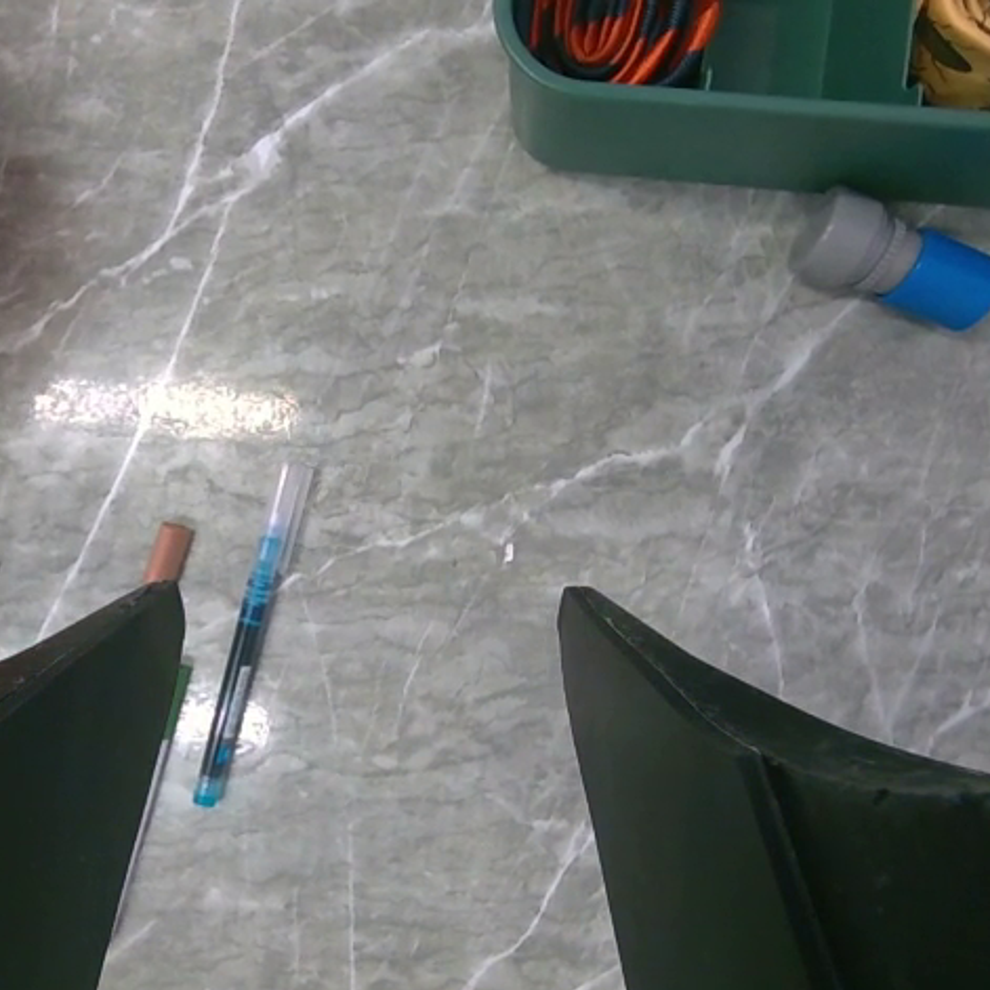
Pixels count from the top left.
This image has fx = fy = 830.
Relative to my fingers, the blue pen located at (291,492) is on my left.
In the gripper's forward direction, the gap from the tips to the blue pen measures 129 millimetres.
